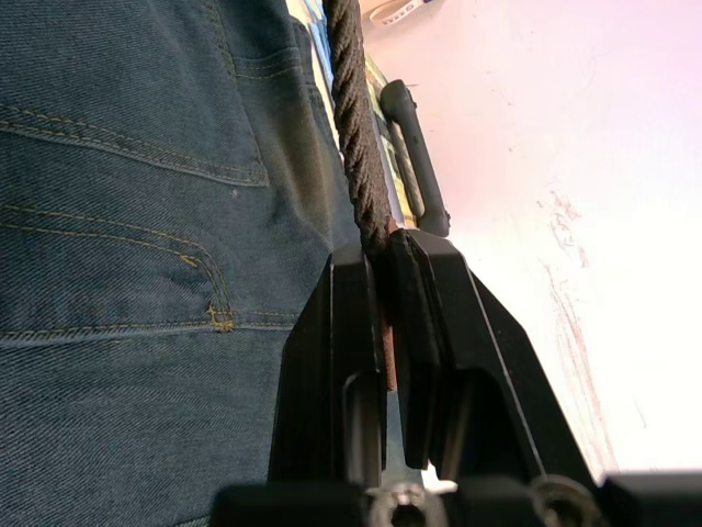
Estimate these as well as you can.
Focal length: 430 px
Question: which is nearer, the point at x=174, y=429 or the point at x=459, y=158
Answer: point at x=174, y=429

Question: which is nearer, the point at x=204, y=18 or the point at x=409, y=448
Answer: point at x=409, y=448

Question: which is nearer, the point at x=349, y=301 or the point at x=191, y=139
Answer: point at x=349, y=301

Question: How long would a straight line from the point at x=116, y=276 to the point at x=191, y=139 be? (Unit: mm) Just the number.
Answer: 105

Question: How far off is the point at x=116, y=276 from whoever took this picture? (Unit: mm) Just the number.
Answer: 167

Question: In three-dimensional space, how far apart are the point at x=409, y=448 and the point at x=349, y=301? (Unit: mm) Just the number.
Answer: 26

